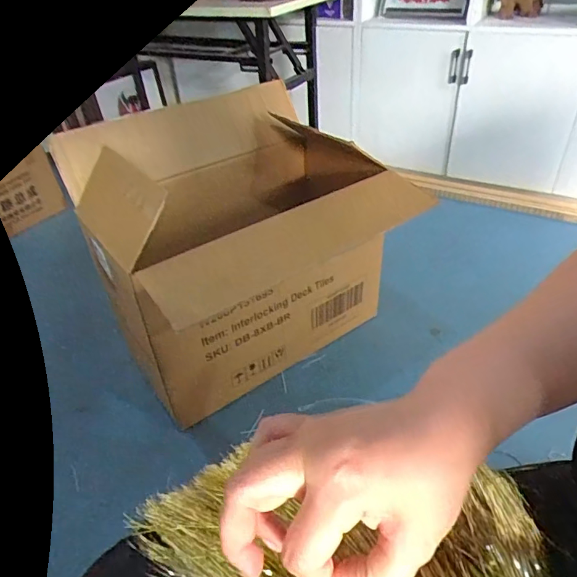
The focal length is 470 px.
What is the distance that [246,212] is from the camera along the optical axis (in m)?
1.390

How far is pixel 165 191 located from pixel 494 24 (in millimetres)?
1350

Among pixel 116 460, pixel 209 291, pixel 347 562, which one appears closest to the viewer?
pixel 347 562

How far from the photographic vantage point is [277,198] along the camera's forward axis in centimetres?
138.6

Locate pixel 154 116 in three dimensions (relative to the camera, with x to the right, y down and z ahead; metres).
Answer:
(-0.340, -0.435, 1.190)

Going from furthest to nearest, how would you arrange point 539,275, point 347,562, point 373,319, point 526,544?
point 539,275
point 373,319
point 526,544
point 347,562

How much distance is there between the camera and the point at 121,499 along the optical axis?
1.020 meters

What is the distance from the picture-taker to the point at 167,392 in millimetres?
1014

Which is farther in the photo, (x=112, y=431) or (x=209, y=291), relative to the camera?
(x=112, y=431)

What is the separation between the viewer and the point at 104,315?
1.578m

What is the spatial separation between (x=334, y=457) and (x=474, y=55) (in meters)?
1.805

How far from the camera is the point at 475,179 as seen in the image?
1.895 metres

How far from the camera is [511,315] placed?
0.308 meters

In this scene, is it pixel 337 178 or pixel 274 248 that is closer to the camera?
pixel 274 248

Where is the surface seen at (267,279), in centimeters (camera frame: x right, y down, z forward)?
(-4.5, -1.9, 101.2)

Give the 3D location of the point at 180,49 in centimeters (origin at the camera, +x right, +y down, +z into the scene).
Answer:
(-42.5, -94.6, 185.4)

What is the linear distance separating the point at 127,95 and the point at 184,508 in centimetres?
228.8

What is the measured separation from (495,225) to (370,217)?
2.539 ft

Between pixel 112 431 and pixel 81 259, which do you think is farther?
pixel 81 259

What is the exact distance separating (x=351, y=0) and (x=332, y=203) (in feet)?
3.468

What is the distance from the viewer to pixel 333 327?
1.283 metres

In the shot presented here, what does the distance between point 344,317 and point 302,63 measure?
104.0cm

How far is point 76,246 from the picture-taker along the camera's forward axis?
1.752m
